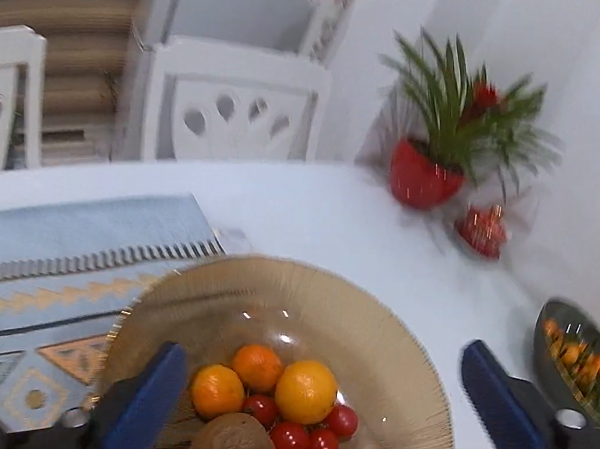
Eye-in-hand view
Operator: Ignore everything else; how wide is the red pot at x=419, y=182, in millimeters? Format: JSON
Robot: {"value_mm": 133}
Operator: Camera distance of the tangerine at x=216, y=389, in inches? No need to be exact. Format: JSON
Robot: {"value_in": 10}
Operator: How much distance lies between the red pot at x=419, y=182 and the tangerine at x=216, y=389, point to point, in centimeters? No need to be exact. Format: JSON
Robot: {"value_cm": 53}
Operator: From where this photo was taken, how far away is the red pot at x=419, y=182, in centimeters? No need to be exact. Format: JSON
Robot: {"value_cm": 65}
